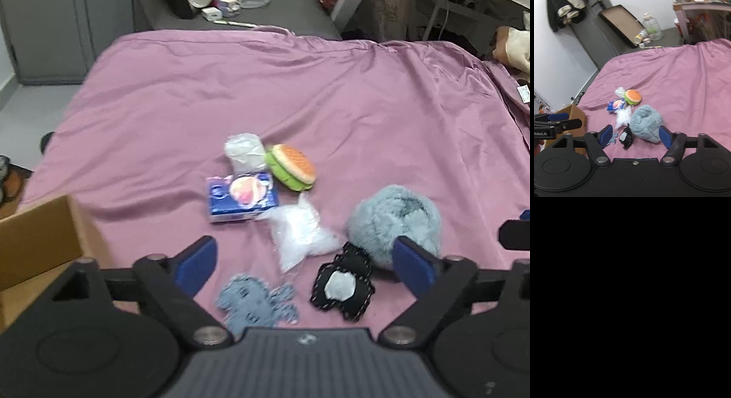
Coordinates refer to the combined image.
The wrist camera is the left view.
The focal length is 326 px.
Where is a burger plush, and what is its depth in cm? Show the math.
Position in the image: (291, 167)
Opposite edges: (276, 180), (303, 154)
Size in pixels = √((303 − 276)² + (180 − 154)²) = 37 px
Physical size ≈ 4.3 cm
Distance from the camera = focal length × physical size / size in pixels = 326 × 4.3 / 37 = 37.9 cm
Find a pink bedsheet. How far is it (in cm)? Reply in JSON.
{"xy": [353, 100], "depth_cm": 49.6}
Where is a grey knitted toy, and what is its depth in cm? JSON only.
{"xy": [258, 303], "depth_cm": 26.9}
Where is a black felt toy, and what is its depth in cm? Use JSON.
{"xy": [345, 285], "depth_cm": 27.9}
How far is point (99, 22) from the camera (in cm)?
99.4
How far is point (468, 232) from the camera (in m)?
0.343
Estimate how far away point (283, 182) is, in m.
0.359
